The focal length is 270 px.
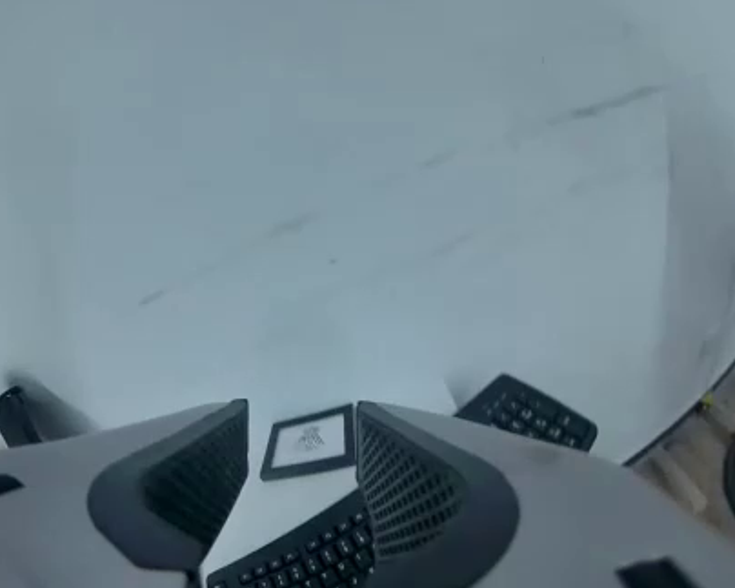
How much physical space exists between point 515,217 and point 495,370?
0.238 m

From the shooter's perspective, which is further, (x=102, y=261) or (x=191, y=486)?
(x=102, y=261)

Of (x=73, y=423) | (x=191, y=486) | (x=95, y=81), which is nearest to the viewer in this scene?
(x=191, y=486)

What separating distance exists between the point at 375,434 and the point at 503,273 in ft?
1.123

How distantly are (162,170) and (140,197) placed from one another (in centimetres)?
5.5

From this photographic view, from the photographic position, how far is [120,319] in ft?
1.149

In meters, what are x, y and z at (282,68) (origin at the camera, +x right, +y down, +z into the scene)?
(-0.086, -0.265, 0.252)

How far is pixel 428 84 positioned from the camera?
27.9 cm

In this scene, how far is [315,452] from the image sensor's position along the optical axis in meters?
0.378

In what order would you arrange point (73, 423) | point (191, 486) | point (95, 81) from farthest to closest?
point (73, 423) > point (95, 81) > point (191, 486)

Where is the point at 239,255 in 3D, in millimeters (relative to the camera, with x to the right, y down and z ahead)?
(-169, -51, 335)

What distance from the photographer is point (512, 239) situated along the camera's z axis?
362mm

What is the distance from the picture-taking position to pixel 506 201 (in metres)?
0.342

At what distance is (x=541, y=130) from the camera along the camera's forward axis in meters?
0.310

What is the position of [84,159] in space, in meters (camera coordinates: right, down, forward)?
(-0.412, -0.203, 0.244)

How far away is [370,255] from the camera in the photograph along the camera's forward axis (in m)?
0.353

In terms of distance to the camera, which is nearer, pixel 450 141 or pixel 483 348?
pixel 450 141

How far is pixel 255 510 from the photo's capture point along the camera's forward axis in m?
0.332

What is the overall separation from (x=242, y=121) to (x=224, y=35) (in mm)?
118

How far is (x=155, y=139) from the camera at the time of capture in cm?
25.9

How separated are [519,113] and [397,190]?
191 millimetres

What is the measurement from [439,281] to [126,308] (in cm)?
49.3
